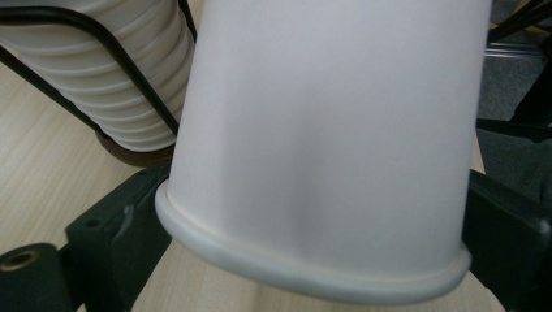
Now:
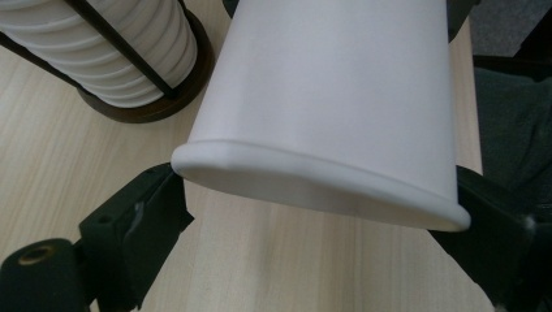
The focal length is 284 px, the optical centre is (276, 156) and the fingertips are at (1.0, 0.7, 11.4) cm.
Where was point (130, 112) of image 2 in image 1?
[143, 156]
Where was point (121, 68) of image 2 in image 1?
[142, 112]
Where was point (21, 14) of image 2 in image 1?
[64, 60]
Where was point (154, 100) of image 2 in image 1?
[167, 146]
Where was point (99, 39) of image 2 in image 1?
[128, 84]
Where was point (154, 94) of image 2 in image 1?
[168, 139]
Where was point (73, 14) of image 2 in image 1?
[109, 61]
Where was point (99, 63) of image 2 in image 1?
[122, 106]
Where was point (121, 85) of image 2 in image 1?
[139, 129]
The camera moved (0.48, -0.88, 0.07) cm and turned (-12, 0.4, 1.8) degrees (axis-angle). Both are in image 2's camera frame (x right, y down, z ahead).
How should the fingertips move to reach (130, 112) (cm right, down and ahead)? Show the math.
Same point in image 1: (143, 156)
Lens distortion: small
With the camera's turn undone = (143, 156) rotated by (12, -0.4, -1.8) degrees = (137, 100)
Shift in y = 100 - 112 = -12 px
Pixels from centre = 100 - 156 = -56 px
Depth = (focal length * move down - pixels from centre * move ahead) / shift = (284 * (-0.88) - (-56) * 0.07) / (-12) = (-249.92 - (-3.92)) / (-12) = -246 / (-12) = 20.5 cm
Right of the camera = (x - centre x) * depth / focal length = (130 - 276) * 20.5 / 284 = -10.5 cm
Down from the camera = (y - centre y) * depth / focal length = (112 - 156) * 20.5 / 284 = -3.2 cm
Offset = (right, down, depth) - fingertips = (-10.5, -3.2, 20.5) - (1.0, 0.7, 11.4) = (-11.5, -3.9, 9.1) cm
Would closing now pinch that exact spot? no
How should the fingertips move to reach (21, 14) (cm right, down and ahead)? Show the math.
Same point in image 1: (64, 60)
Lens distortion: small
With the camera's turn undone = (64, 60) rotated by (12, -0.4, -1.8) degrees = (35, -5)
Shift in y = -5 - 14 = -19 px
Pixels from centre = -5 - 156 = -161 px
Depth = (focal length * move down - pixels from centre * move ahead) / shift = (284 * (-0.88) - (-161) * 0.07) / (-19) = (-249.92 - (-11.27)) / (-19) = -238.65 / (-19) = 12.6 cm
Right of the camera = (x - centre x) * depth / focal length = (21 - 276) * 12.6 / 284 = -11.3 cm
Down from the camera = (y - centre y) * depth / focal length = (14 - 156) * 12.6 / 284 = -6.3 cm
Offset = (right, down, depth) - fingertips = (-11.3, -6.3, 12.6) - (1.0, 0.7, 11.4) = (-12.3, -7.0, 1.2) cm
Would closing now pinch that exact spot? no
